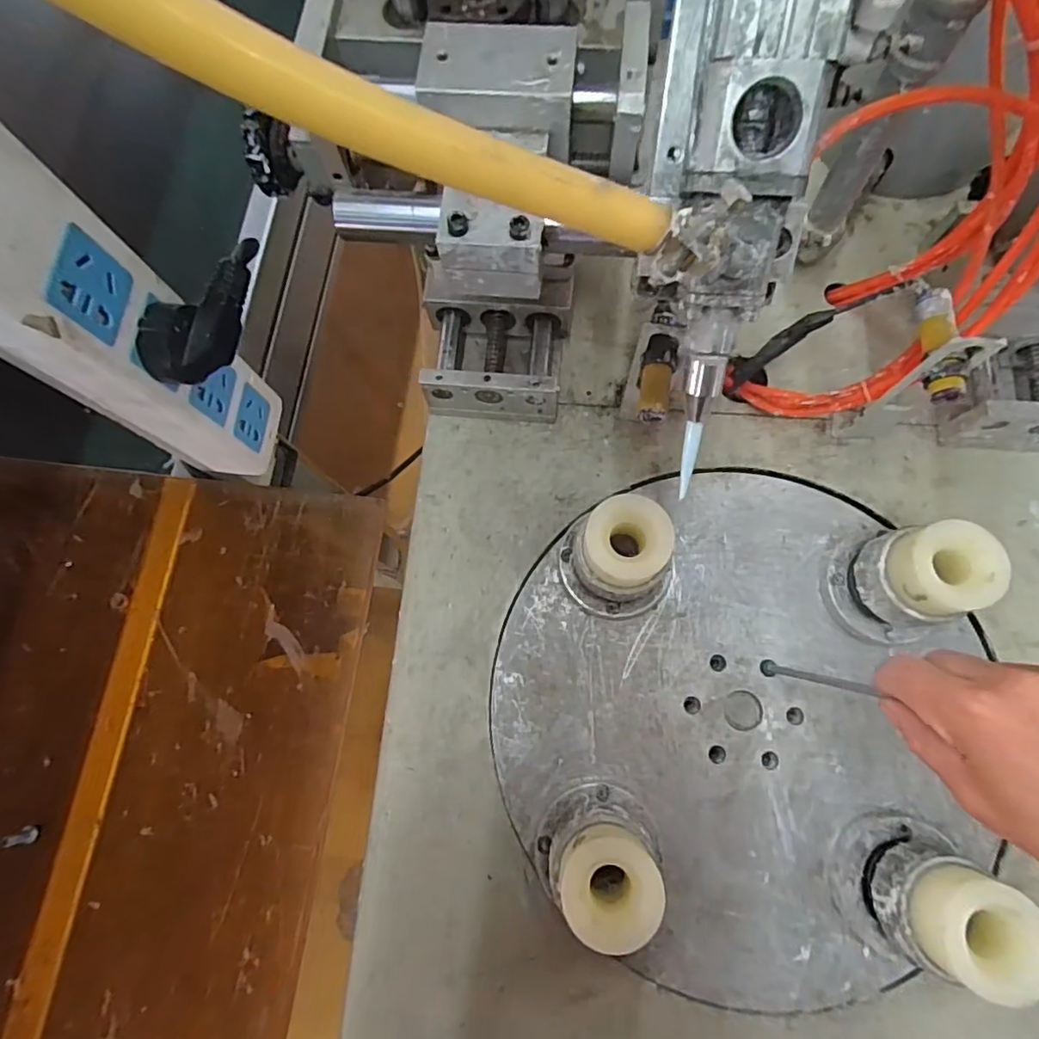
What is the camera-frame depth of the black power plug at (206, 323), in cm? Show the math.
Edge pixels: (136, 336), (257, 253)
Actual span across the line of sight: about 6.6 cm
Apparent span = sqrt((257 - 136)^2 + (336 - 253)^2) = 147 px
Focal length: about 580 px
Distance from the camera = focal length * actual span / apparent span = 580 * 6.6 / 147 = 26.0 cm
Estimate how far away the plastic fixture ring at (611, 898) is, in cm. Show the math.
Edge pixels: (611, 823), (611, 956)
Actual span across the line of sight: about 7.1 cm
Apparent span = 956 - 823 = 133 px
Distance from the camera = focal length * actual span / apparent span = 580 * 7.1 / 133 = 31.0 cm
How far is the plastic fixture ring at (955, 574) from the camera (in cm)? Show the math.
Edge pixels: (883, 569), (1011, 569)
Actual span across the line of sight: about 7.5 cm
Apparent span = 1011 - 883 = 128 px
Distance from the camera = focal length * actual span / apparent span = 580 * 7.5 / 128 = 34.0 cm
